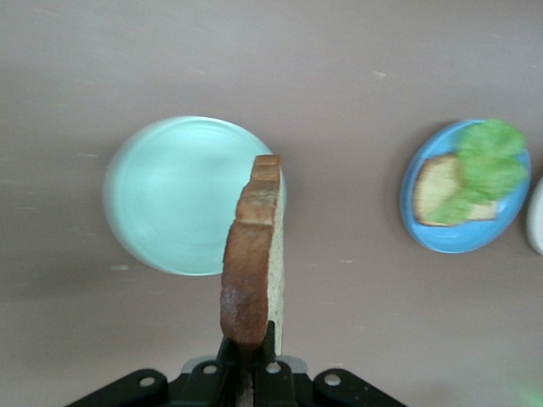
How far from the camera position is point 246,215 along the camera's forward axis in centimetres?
15.6

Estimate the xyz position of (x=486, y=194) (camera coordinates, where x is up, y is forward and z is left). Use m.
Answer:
(0.013, 0.511, -0.313)

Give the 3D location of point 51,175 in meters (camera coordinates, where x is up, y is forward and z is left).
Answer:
(0.033, 0.411, 0.256)

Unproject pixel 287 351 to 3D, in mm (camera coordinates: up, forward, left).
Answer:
(-233, 553, -26)

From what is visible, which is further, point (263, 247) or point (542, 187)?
point (542, 187)

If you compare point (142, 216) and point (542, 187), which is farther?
point (542, 187)

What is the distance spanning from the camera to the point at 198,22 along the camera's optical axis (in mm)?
394

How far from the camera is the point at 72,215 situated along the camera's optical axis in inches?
16.90

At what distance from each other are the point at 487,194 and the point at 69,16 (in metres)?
0.57

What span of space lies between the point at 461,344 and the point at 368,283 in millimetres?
239

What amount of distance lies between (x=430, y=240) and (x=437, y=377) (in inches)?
11.64

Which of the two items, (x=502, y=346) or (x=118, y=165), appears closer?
(x=118, y=165)

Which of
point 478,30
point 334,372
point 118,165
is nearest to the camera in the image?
point 334,372

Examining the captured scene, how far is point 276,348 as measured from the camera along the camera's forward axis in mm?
151

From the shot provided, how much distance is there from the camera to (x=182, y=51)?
0.40 metres

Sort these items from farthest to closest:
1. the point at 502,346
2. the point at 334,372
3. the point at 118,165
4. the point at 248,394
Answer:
the point at 502,346
the point at 118,165
the point at 248,394
the point at 334,372

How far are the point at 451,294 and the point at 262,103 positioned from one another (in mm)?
441

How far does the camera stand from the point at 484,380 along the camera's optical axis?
66.4cm

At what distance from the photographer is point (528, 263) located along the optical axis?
0.60 m

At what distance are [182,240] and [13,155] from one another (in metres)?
0.21

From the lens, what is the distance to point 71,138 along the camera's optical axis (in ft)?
1.33

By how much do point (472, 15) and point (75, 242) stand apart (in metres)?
0.58

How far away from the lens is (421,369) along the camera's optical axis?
623 mm
